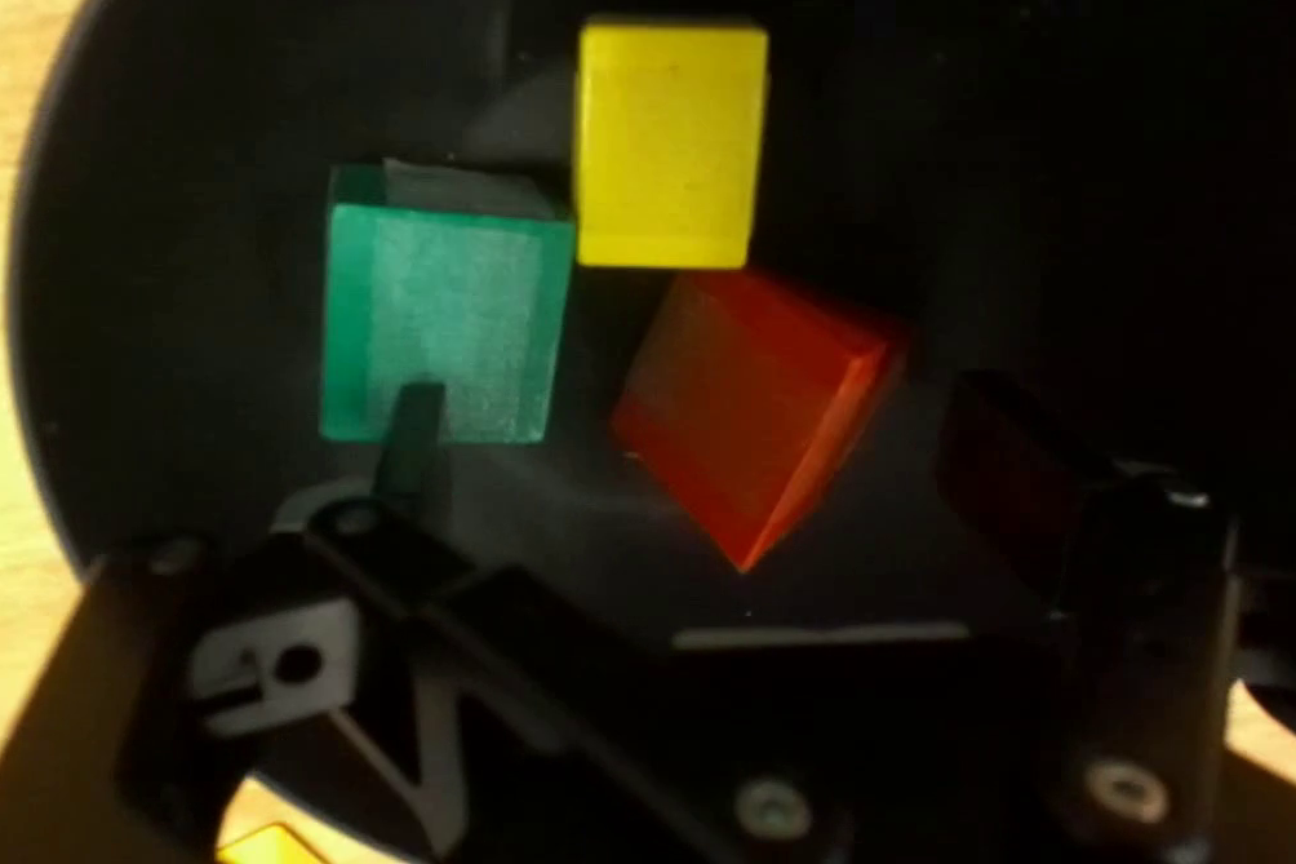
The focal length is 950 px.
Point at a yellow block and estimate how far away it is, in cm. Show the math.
Location: (670, 149)
Opposite edges: (663, 268), (674, 23)
Apparent size = √((674 - 663)² + (268 - 23)²) = 245 px
Real size ≈ 3.5 cm
Depth = focal length × real size / apparent size = 950 × 3.5 / 245 = 13.6 cm
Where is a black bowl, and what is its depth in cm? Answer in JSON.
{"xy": [1106, 128], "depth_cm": 14.7}
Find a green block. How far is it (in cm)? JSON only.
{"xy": [449, 295], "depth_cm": 14.7}
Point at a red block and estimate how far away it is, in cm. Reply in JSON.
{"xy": [746, 412], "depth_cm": 15.9}
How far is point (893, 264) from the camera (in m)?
0.172
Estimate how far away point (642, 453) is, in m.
0.180
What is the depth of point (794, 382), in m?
0.152
